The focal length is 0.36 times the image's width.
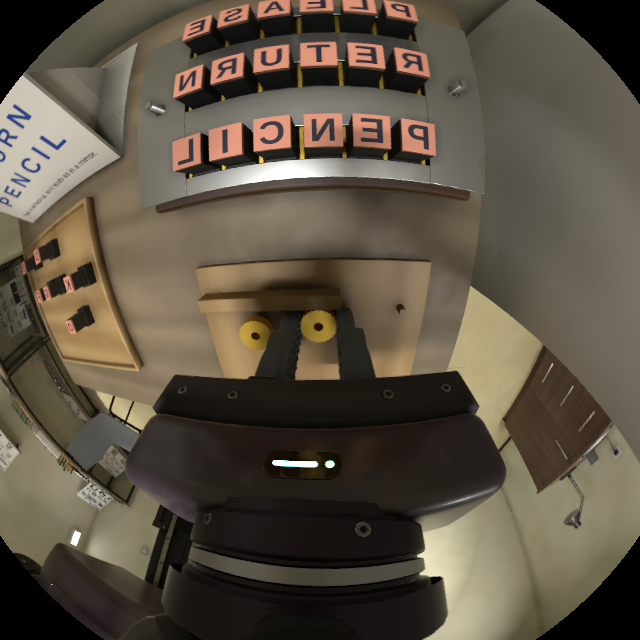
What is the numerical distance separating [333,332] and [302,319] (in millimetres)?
23

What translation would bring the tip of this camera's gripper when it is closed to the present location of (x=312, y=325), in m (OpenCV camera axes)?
(-0.004, 0.003, -0.007)

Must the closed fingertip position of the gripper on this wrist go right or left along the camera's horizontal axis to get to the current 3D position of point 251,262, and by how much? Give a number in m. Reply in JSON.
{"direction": "left", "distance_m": 0.046}

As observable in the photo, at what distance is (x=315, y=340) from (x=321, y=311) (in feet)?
0.075

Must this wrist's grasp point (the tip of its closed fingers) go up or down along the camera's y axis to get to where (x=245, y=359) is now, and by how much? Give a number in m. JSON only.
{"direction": "down", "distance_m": 0.033}

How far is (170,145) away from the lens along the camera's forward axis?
0.274 ft

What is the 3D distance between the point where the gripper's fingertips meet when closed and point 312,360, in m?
0.040

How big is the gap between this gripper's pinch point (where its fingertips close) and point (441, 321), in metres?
0.101

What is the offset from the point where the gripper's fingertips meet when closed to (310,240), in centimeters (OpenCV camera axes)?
(-0.5, -5.3, -1.6)

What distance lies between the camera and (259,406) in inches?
2.61

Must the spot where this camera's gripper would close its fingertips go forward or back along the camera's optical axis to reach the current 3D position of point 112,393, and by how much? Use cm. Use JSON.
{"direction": "forward", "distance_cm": 7.9}

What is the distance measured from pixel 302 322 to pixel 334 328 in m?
0.022

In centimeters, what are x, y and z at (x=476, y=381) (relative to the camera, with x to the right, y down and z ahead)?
(102.7, 40.4, 125.1)

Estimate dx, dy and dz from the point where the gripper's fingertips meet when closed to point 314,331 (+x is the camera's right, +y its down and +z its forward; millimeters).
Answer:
(-3, 8, -5)

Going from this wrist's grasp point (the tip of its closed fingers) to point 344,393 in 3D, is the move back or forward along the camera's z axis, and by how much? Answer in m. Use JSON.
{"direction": "back", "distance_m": 0.093}

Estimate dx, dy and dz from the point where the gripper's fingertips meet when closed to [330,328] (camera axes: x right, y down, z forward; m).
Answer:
(0.008, 0.006, -0.006)

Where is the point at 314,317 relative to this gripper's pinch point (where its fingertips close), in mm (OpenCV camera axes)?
(-3, -2, -10)

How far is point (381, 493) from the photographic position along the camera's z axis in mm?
40

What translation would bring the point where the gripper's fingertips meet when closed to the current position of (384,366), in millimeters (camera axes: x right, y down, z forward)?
(55, 39, 24)

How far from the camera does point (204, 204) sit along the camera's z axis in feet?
0.441
